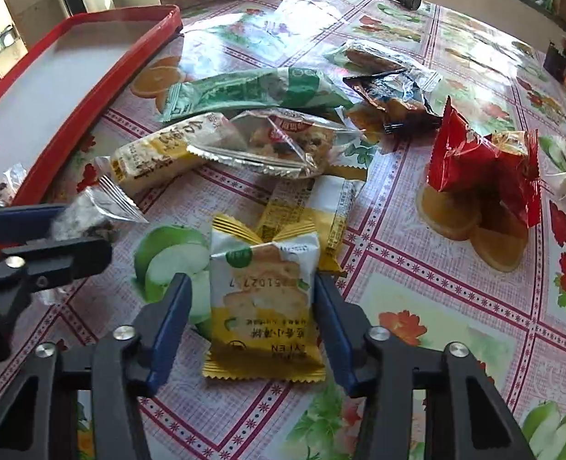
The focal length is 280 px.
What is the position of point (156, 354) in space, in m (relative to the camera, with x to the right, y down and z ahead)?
(-0.034, 0.035, 0.067)

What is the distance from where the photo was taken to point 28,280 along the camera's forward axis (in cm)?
6.8

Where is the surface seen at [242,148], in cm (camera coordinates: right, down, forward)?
(-2.1, -4.4, 14.7)

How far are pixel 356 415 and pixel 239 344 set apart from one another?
5.9 cm

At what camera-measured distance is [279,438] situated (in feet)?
0.306

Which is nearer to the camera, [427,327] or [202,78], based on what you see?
[427,327]

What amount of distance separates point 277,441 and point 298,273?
0.238ft

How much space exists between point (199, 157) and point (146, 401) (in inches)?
5.31

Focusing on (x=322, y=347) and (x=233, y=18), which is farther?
(x=233, y=18)

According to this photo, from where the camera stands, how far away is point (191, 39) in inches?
8.79

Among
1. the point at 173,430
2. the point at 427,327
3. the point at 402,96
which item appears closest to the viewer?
the point at 173,430

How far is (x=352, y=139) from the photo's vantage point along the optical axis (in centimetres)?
14.8

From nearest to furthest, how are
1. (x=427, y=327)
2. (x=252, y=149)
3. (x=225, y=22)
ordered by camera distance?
(x=427, y=327) → (x=252, y=149) → (x=225, y=22)

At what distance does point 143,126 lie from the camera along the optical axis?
0.580 feet

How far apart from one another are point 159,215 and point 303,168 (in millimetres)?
87

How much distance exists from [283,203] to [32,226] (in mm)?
131

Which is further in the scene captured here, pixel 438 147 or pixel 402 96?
pixel 402 96

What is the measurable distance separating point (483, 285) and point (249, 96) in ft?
0.606

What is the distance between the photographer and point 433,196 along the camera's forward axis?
0.500 ft

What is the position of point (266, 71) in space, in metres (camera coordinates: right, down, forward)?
(-0.010, -0.111, 0.175)

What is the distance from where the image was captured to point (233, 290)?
10.6 centimetres

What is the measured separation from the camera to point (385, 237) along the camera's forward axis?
0.140m

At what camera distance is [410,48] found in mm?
254
